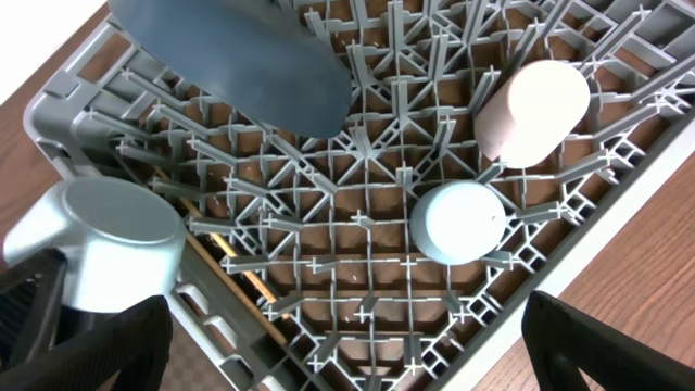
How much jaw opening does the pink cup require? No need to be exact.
6 centimetres
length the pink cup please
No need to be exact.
10 centimetres
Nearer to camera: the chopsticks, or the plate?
the plate
